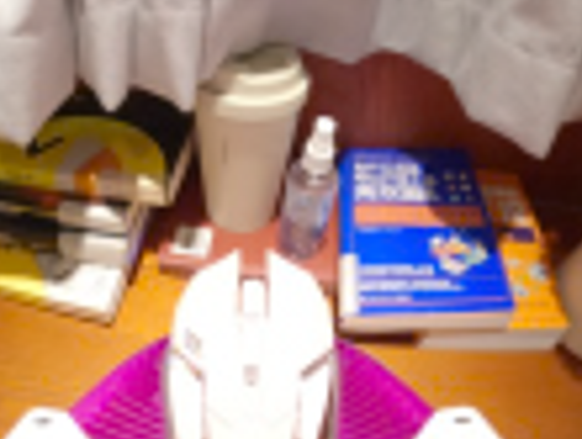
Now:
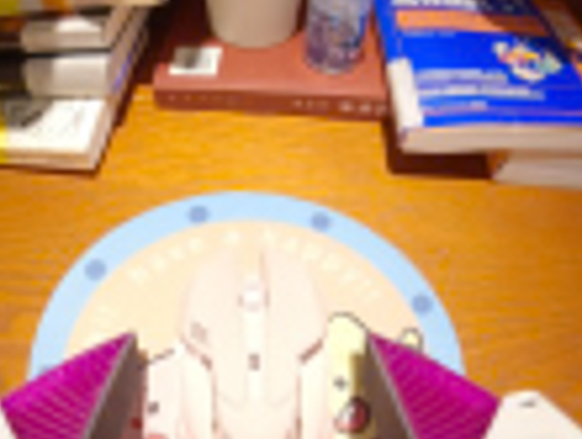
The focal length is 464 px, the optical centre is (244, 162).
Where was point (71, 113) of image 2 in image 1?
[95, 277]
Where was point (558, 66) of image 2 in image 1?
[484, 256]
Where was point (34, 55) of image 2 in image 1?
[67, 228]
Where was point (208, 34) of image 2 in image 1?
[204, 216]
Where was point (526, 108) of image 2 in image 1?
[445, 298]
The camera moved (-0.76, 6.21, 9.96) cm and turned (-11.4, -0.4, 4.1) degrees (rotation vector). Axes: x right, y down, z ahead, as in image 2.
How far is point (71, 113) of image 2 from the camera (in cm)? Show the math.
Match in image 1: (95, 277)
Lens distortion: too large to triangulate
Depth by eye ≈ 28.4 cm
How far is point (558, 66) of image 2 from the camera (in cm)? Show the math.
Match in image 1: (484, 256)
Lens distortion: too large to triangulate
Depth by eye ≈ 26.6 cm
